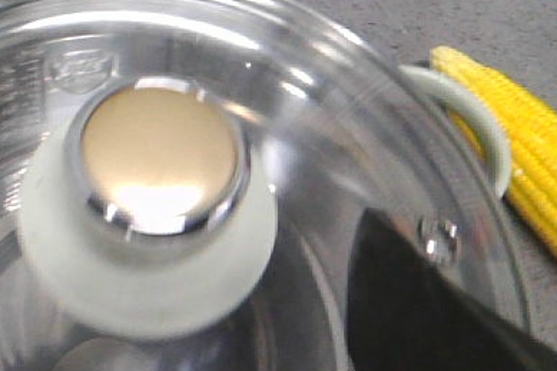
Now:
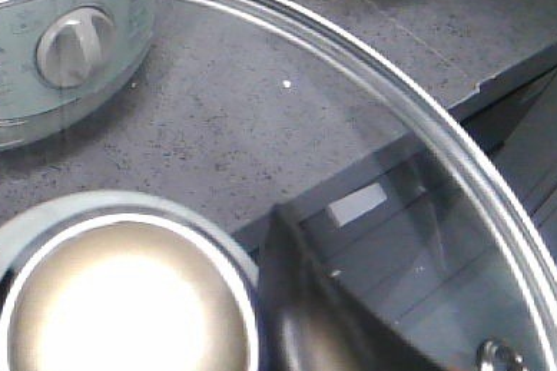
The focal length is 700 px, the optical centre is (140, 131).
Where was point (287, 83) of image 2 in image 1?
out of view
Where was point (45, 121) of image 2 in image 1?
out of view
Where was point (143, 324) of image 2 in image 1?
out of view
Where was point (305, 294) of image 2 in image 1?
on the gripper
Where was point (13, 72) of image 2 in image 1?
out of view
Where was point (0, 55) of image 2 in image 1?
out of view
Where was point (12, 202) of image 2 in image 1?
out of view
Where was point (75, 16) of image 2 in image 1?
out of view
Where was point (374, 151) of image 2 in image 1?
out of view
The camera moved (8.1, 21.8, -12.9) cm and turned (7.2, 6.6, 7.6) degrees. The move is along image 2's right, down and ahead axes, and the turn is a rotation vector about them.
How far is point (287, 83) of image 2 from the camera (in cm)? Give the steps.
Same point in image 1: out of view, so can't triangulate
Estimated depth ≈ 43.9 cm
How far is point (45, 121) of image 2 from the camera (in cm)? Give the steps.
Same point in image 1: out of view, so can't triangulate
Estimated depth ≈ 34.1 cm
